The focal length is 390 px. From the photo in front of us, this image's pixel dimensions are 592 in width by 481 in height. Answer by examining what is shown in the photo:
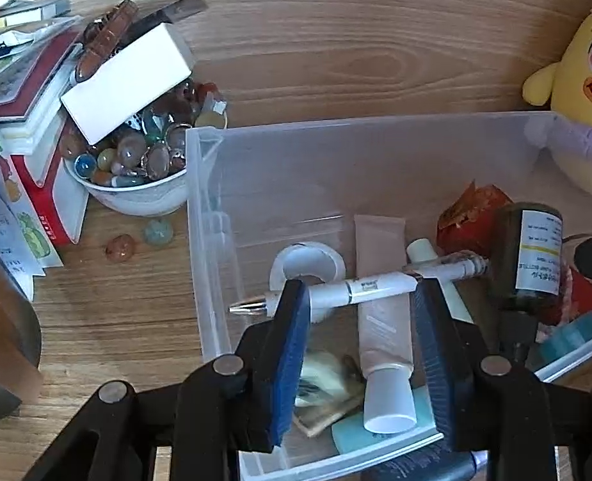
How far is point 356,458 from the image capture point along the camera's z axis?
0.097 meters

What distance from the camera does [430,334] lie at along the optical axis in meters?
0.094

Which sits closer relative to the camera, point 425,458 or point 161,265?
point 425,458

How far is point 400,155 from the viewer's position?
22.4 cm

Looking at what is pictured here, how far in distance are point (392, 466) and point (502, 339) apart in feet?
0.284

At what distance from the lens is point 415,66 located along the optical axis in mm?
288

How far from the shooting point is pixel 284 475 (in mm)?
93

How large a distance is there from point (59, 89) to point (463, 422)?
23.4 centimetres

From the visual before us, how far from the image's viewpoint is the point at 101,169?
0.204 metres

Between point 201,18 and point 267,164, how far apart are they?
120 millimetres

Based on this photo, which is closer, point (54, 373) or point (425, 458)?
point (425, 458)

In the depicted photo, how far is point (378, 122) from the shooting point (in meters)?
0.202

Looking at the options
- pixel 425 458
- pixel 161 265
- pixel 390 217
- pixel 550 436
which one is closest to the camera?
pixel 550 436

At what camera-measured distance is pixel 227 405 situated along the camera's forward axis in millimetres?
75

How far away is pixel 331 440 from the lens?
0.165m

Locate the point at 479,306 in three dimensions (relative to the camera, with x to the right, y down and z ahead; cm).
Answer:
(9.8, 3.8, 19.5)

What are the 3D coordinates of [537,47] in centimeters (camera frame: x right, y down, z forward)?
(22.3, -18.0, 28.5)

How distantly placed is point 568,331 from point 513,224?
0.065m

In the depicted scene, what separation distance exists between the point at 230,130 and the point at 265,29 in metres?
0.107

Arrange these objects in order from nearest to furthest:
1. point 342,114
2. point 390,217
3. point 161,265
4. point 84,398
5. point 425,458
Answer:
point 425,458
point 84,398
point 161,265
point 390,217
point 342,114

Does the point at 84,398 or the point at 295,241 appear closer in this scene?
the point at 84,398

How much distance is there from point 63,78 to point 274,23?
148 millimetres

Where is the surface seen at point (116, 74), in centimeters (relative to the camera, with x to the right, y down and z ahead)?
(-9.8, -8.2, 17.9)
